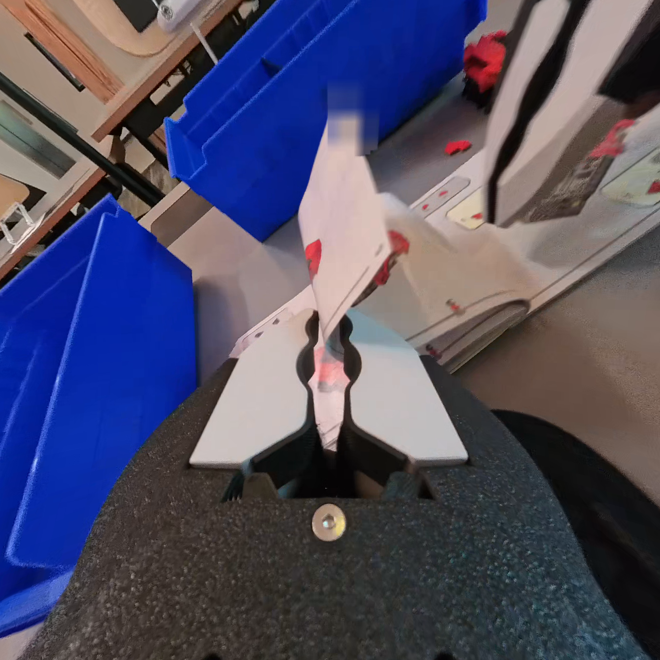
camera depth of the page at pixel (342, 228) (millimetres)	104
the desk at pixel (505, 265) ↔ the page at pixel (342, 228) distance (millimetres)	121
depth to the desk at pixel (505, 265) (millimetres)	168
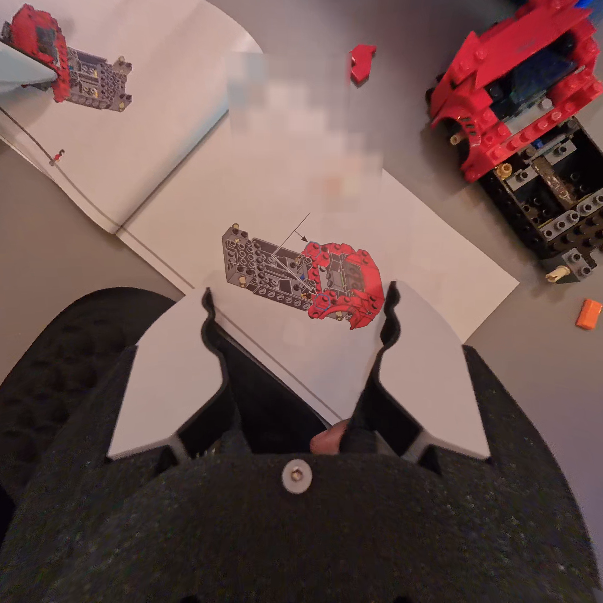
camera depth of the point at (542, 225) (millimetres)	138
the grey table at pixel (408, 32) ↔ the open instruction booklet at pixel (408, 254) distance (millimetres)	127
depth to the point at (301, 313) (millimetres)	142
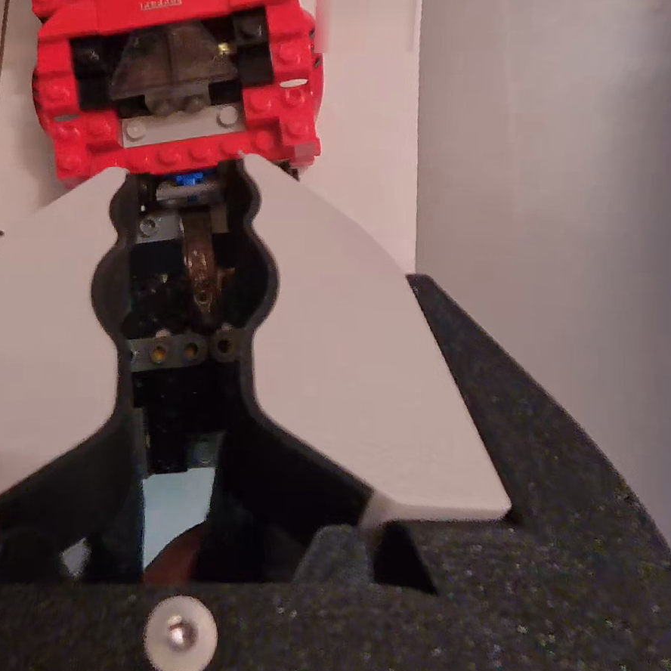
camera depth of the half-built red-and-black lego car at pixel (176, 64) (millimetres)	131
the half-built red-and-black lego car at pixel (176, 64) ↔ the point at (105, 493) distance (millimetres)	101
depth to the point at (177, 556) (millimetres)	166
